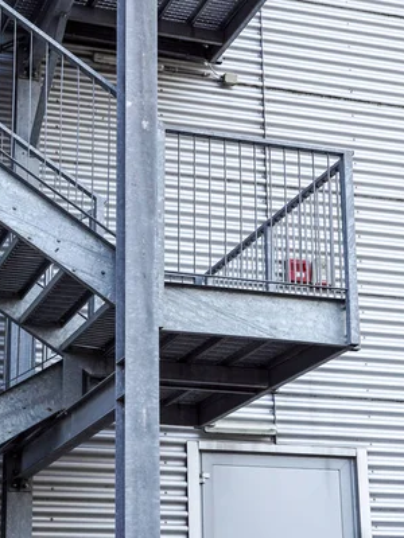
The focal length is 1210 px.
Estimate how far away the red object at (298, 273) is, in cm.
1127.3
